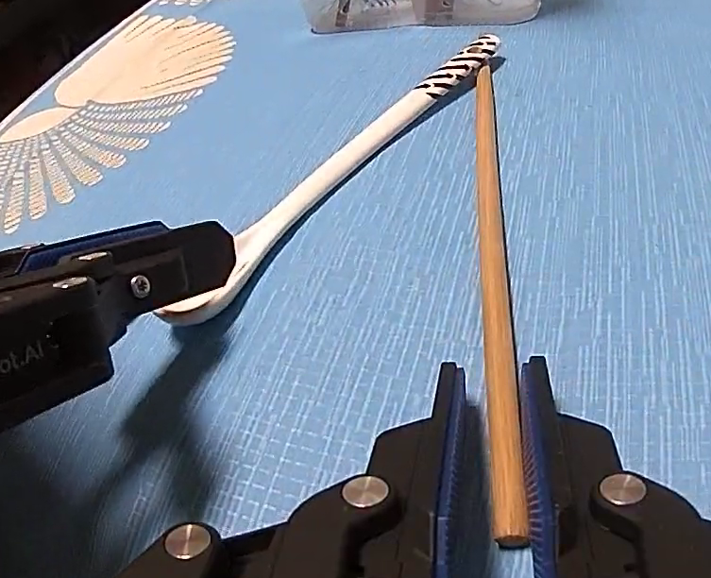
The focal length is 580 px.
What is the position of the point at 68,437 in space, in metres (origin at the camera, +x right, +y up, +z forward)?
(-0.085, -0.043, 0.150)

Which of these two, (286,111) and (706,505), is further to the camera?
(286,111)

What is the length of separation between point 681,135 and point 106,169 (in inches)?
10.11

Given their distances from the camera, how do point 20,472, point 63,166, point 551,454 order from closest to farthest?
1. point 551,454
2. point 20,472
3. point 63,166

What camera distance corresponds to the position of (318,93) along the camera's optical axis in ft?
0.85

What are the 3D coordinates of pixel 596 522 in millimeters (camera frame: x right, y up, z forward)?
(32, -34, 72)

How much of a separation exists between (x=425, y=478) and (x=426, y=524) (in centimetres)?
1.0

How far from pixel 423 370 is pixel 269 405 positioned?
1.55 inches

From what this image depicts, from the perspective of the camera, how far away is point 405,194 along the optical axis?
0.19 m

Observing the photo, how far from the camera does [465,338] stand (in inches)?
5.58

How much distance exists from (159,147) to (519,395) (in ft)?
0.71

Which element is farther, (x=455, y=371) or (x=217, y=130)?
(x=217, y=130)

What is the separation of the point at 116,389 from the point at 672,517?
0.14 metres

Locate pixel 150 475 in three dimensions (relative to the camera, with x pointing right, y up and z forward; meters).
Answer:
(-0.053, -0.047, 0.135)

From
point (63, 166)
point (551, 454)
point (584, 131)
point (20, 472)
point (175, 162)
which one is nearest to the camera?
point (551, 454)

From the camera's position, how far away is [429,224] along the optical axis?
174 mm

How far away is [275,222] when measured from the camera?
0.19 meters

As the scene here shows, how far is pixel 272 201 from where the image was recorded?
204 millimetres

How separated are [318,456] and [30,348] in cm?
6.7

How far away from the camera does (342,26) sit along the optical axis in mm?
323

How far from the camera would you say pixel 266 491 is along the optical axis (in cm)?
12.6

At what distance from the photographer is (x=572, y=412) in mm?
120

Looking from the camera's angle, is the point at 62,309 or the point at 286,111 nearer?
the point at 62,309
